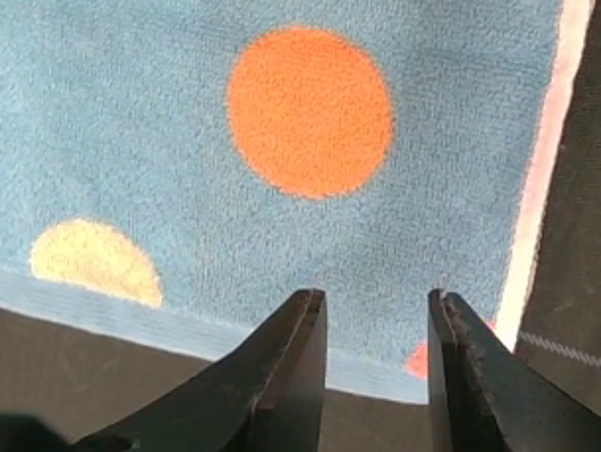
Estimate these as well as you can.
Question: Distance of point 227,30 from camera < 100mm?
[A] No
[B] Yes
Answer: A

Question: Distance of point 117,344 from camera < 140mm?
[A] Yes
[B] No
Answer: B

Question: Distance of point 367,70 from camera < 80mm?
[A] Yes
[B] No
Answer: B

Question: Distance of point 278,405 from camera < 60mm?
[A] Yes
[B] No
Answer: B

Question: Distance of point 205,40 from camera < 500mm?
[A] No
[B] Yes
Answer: B

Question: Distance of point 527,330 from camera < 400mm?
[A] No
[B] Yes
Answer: B

